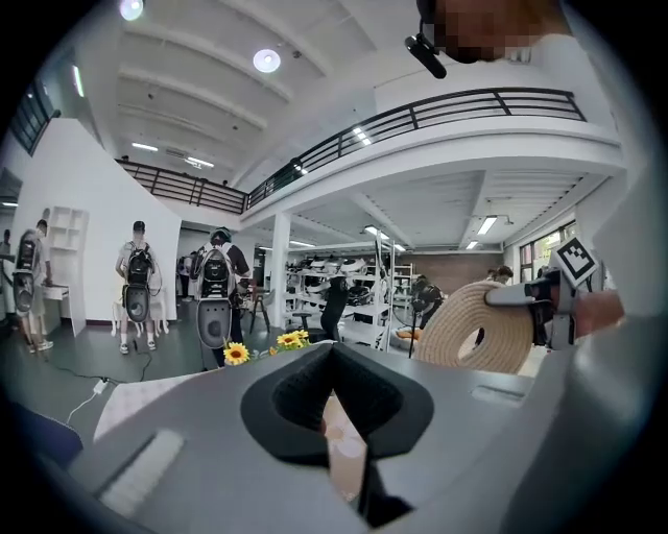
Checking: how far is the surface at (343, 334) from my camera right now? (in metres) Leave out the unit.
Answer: 2.12
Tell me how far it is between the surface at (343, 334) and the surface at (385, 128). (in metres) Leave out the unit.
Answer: 3.15
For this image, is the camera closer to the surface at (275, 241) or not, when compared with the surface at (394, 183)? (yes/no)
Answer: no
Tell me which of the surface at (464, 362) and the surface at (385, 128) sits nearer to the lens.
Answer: surface at (464, 362)
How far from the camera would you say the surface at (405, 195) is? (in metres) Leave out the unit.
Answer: 2.61
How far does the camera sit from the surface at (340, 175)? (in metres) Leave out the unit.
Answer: 2.10
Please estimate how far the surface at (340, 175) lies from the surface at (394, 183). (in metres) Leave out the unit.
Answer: 0.76
